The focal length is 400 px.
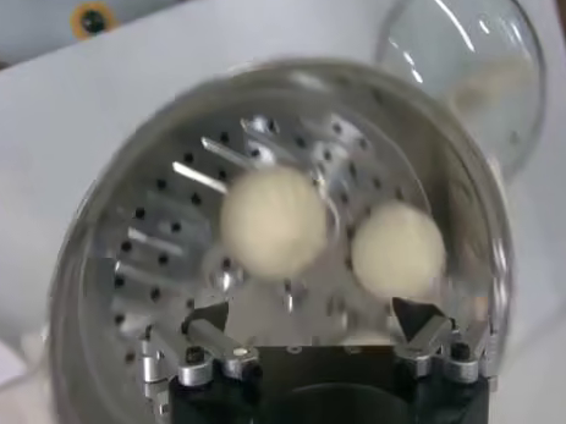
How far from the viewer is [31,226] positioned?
37.5 centimetres

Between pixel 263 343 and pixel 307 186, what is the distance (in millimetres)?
126

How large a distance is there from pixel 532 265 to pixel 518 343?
122 millimetres

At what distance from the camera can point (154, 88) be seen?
0.40 m

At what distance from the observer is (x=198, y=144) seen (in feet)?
0.91

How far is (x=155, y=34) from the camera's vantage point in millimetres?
403

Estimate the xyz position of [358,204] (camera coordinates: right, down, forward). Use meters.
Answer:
(0.061, -0.006, 0.324)

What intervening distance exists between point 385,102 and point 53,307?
0.23 meters

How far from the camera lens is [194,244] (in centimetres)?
28.0

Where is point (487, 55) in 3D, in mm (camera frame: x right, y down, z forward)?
(280, -214, 543)

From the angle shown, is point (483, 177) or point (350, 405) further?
point (483, 177)

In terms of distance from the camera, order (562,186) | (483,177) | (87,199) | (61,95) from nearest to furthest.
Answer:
1. (87,199)
2. (483,177)
3. (61,95)
4. (562,186)

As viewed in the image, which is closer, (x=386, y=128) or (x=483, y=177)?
(x=483, y=177)

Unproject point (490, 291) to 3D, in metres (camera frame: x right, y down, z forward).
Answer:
(0.157, 0.060, 0.298)

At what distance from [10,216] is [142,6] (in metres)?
0.67

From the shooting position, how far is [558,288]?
62.6 centimetres

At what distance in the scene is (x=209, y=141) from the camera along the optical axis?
28.0 centimetres

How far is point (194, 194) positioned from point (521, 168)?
512mm

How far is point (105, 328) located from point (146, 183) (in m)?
0.10

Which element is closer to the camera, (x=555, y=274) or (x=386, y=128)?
(x=386, y=128)

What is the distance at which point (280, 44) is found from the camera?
44.5cm

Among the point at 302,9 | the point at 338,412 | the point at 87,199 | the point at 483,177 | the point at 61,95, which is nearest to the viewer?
the point at 338,412

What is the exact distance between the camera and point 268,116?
29.3 cm
